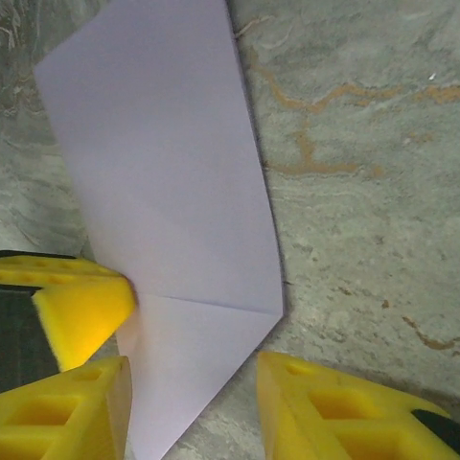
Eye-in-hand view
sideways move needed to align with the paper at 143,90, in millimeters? 17mm left
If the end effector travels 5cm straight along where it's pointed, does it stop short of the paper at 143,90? yes
